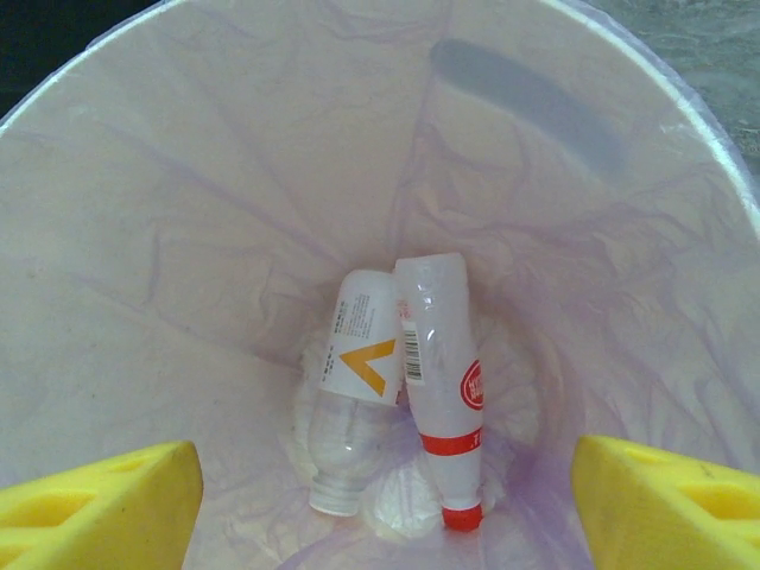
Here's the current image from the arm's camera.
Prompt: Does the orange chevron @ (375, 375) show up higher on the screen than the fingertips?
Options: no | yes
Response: yes

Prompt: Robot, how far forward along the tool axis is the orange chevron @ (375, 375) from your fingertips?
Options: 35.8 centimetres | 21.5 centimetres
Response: 21.5 centimetres

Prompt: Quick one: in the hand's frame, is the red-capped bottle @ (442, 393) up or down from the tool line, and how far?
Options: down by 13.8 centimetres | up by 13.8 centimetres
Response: down by 13.8 centimetres

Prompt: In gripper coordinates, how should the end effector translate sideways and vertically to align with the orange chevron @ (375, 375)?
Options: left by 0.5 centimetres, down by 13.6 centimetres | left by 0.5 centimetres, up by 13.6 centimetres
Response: left by 0.5 centimetres, down by 13.6 centimetres

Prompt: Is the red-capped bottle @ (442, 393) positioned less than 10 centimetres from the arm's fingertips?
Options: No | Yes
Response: No

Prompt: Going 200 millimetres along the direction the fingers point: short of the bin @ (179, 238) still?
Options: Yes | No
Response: No

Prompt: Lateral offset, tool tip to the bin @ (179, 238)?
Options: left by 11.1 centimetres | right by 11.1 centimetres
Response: left by 11.1 centimetres

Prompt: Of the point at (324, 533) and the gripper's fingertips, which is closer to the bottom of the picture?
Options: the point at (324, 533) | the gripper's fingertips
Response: the point at (324, 533)

